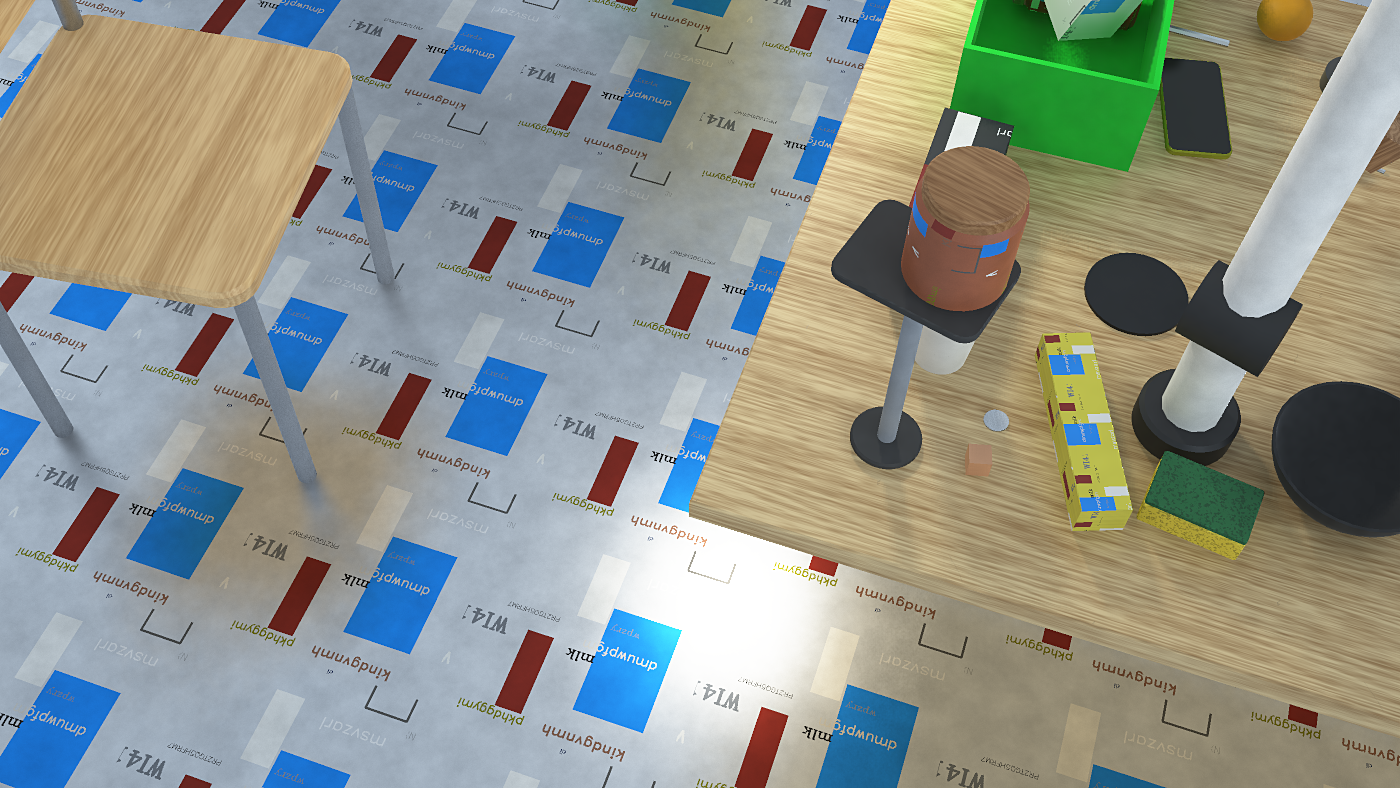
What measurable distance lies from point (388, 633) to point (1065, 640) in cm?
94.1

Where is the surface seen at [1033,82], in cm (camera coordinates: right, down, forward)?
(34.4, -32.1, 155.3)

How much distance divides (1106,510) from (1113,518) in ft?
0.058

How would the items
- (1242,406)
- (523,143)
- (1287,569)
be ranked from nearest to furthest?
1. (1287,569)
2. (1242,406)
3. (523,143)

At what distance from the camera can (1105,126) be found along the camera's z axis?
1.572 metres

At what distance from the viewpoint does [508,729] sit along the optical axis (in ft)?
6.590

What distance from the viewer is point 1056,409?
1.401 metres

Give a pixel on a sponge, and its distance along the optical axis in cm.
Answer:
(1201, 505), 134.1 cm

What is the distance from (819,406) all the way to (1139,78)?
0.581 metres

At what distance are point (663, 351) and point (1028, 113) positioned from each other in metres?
0.905

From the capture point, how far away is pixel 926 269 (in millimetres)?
1146

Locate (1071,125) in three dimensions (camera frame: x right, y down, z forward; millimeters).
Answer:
(391, -282, 1584)

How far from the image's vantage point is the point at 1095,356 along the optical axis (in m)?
1.428

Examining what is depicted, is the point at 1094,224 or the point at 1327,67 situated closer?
the point at 1094,224

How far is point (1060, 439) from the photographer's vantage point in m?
1.391

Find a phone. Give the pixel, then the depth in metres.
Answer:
(1194,109), 1.658 metres

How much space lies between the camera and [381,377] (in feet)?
7.622

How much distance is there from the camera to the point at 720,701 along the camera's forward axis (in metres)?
2.039

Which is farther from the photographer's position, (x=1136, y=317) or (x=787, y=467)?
(x=1136, y=317)
